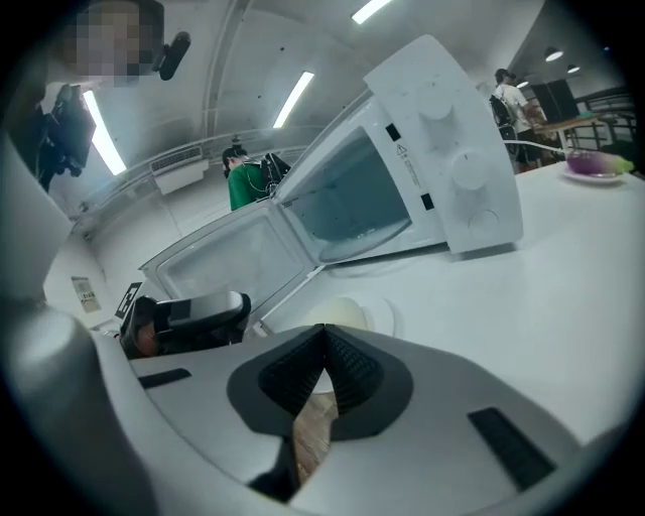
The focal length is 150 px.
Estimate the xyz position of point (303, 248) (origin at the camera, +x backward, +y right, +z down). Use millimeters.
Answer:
(-413, -52, -6)

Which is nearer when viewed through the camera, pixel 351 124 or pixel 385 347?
pixel 385 347

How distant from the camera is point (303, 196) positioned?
1.451 ft

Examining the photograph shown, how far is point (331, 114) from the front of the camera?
347.2cm

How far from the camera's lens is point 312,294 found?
0.335 m

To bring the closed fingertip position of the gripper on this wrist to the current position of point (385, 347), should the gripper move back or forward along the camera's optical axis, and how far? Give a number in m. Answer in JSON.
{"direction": "back", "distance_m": 0.038}

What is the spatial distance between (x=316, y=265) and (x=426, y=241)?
0.950ft

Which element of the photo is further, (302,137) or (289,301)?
(302,137)

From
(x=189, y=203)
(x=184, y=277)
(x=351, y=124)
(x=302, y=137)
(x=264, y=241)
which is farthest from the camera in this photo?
(x=302, y=137)

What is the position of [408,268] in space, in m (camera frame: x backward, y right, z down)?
(-0.225, 0.138, 0.029)

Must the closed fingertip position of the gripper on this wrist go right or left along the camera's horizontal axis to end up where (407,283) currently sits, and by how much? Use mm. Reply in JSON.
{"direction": "right", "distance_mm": 129}

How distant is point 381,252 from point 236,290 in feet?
1.017

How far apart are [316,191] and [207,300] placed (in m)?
0.449

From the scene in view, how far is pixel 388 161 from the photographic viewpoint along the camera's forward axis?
182 millimetres

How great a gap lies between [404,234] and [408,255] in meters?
0.052

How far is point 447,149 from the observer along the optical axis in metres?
0.109

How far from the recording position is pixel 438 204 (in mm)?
145

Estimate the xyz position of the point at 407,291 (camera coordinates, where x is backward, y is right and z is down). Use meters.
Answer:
(-0.187, 0.115, 0.056)

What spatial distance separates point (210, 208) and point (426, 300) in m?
3.398

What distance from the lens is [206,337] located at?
11.5 cm

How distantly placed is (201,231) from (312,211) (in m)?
0.314

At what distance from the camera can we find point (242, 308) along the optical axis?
0.418 ft

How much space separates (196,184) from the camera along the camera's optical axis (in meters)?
2.349

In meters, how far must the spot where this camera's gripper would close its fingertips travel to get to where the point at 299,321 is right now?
0.179

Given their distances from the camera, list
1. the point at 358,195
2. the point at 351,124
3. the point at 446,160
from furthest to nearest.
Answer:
the point at 358,195
the point at 351,124
the point at 446,160

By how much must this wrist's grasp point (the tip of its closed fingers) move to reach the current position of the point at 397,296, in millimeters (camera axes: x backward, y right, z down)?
(-85, 110, 11)

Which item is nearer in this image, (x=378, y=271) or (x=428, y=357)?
(x=428, y=357)
